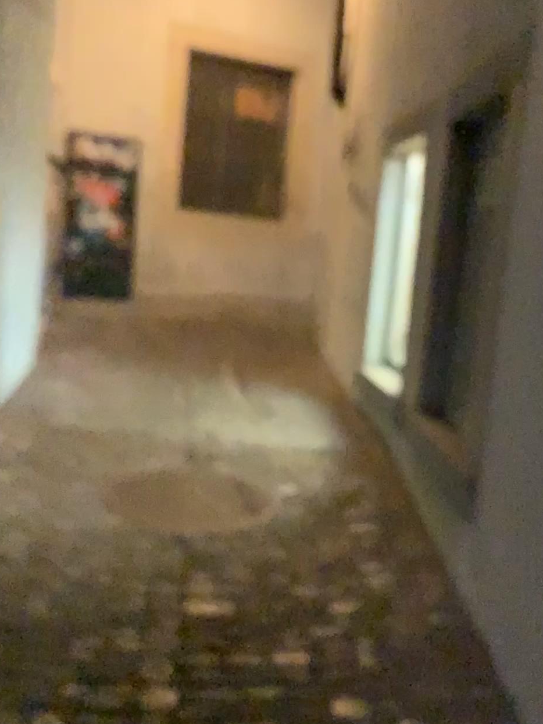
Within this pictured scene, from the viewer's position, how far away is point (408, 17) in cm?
471

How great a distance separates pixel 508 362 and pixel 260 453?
1956 millimetres

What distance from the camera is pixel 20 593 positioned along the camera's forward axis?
2.78 m

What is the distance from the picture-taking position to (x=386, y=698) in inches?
92.6

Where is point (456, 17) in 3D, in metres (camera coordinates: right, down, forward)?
(0.74, -1.37, 3.81)

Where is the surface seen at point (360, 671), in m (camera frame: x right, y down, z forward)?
(0.23, 0.81, 2.48)

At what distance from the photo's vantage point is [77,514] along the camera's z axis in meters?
3.48

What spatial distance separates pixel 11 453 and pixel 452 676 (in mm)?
2247

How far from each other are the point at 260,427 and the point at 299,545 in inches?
60.6

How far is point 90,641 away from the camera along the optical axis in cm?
254

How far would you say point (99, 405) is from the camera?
494 cm

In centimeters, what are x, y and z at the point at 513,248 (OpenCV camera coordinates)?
(69, -32, 269)

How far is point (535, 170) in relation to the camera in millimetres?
2527

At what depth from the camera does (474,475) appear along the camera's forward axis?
2.94 m

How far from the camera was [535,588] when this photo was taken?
222 cm
